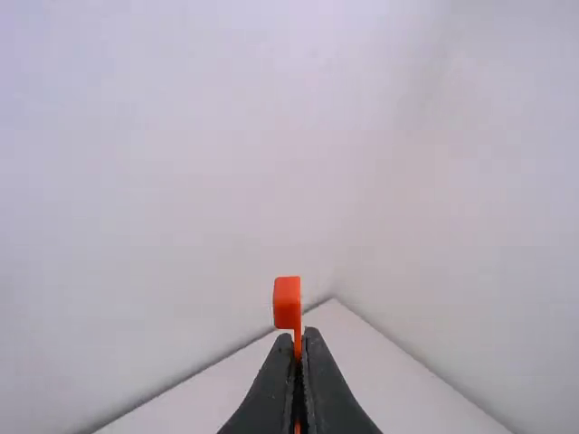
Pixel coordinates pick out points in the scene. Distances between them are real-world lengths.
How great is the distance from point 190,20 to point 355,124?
0.400m

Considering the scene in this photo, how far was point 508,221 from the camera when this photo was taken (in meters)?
0.803

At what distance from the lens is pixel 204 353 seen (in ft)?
2.105

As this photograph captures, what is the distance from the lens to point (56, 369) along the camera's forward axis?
406 mm

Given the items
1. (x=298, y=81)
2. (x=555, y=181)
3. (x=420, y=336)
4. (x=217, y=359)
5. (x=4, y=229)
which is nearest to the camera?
(x=4, y=229)

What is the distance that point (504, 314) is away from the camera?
82.8 centimetres

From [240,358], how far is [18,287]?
0.460m

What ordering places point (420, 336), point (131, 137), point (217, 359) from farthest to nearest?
point (420, 336) → point (217, 359) → point (131, 137)

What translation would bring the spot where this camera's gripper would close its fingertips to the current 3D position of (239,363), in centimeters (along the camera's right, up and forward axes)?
(-11.5, -24.8, 59.9)

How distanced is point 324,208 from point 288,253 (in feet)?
0.400

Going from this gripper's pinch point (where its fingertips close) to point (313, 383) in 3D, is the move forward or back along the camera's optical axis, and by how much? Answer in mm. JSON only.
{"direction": "back", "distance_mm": 30}

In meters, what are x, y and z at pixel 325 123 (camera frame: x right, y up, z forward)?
(0.047, 0.163, 0.594)

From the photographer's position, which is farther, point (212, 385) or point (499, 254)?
point (499, 254)

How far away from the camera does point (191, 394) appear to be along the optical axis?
593 millimetres

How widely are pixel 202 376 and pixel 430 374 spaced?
601mm

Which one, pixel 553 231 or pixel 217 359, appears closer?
pixel 217 359

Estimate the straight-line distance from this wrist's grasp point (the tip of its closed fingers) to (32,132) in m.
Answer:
0.300

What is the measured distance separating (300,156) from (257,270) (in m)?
0.221

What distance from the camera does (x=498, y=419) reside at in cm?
85.4

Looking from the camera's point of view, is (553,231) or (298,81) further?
(553,231)

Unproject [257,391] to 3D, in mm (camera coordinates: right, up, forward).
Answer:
(-7, -31, 63)

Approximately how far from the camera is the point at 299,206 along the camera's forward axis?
2.162 feet

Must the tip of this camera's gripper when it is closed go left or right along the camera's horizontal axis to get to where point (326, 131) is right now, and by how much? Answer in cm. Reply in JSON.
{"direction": "right", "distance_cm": 4.9}

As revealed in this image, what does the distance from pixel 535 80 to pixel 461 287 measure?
0.494 metres

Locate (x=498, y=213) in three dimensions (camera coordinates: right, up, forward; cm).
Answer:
(46.6, 1.5, 81.5)

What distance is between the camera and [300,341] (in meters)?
0.088

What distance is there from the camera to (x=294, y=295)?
86mm
